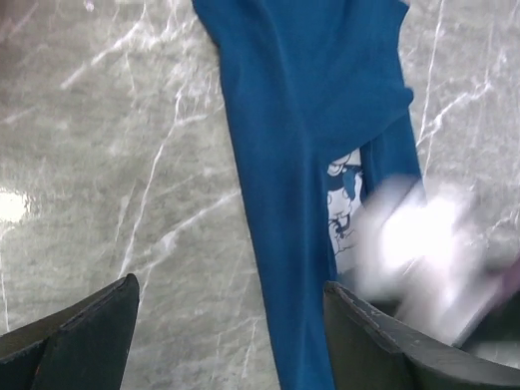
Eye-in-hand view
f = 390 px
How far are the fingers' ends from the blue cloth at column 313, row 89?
roughly 279 mm
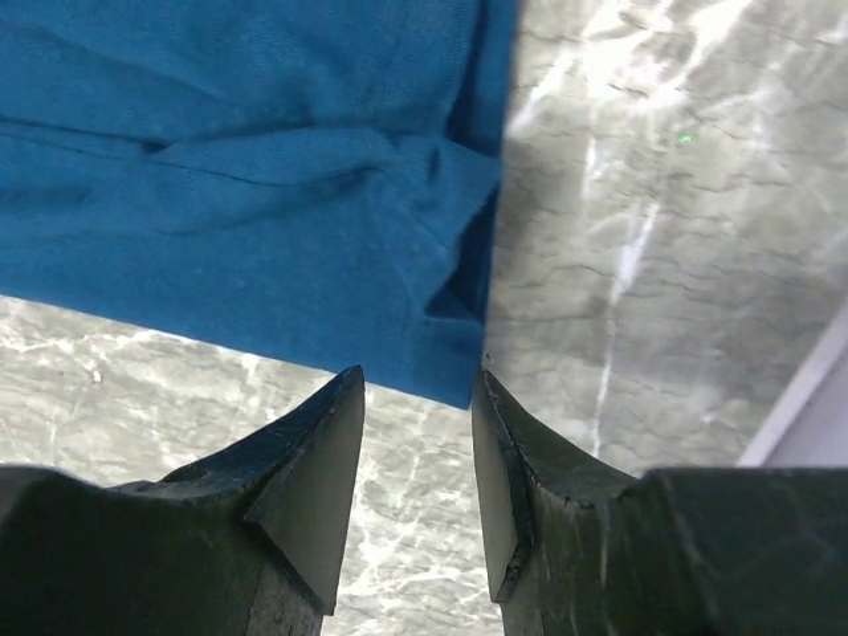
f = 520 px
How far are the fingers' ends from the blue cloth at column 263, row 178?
roughly 78 mm
